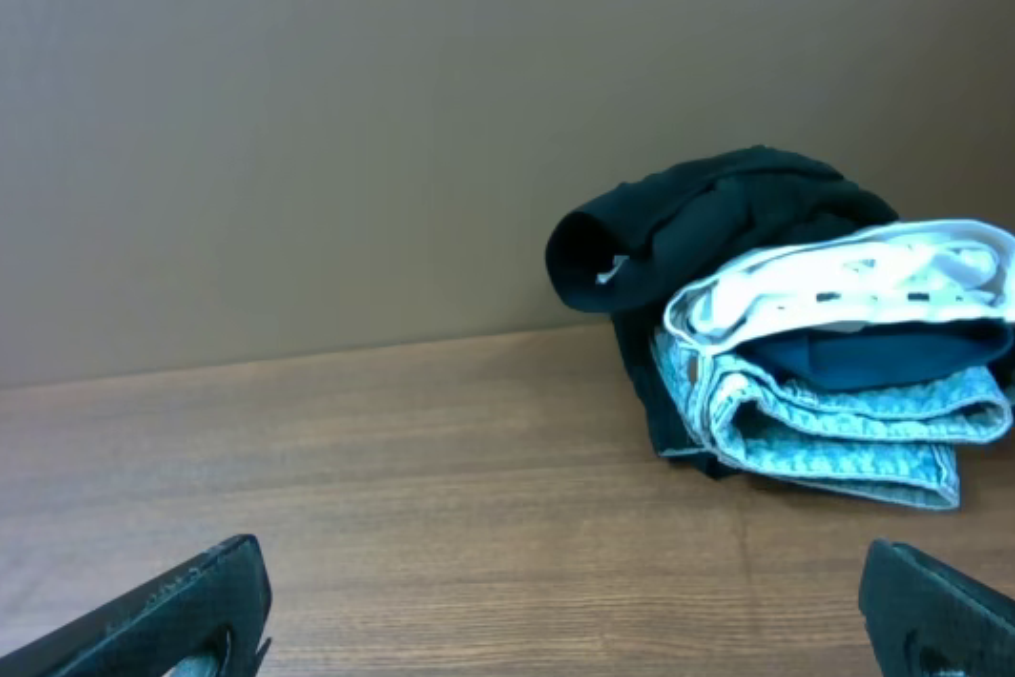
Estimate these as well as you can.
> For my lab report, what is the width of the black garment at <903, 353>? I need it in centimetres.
roughly 3.5 centimeters
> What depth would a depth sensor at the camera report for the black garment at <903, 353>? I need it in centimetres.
roughly 34.9 centimeters
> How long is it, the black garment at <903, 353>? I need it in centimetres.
roughly 14.5 centimeters
